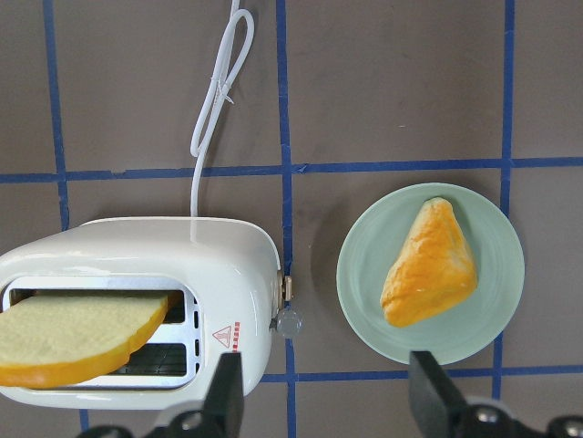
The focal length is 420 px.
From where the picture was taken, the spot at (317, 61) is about 17.5 in away.
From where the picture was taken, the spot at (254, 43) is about 17.4 in away.
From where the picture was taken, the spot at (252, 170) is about 18.1 in away.
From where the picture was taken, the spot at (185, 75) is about 17.6 in away.
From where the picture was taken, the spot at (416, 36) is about 17.4 in away.
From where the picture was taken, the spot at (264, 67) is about 17.6 in away.
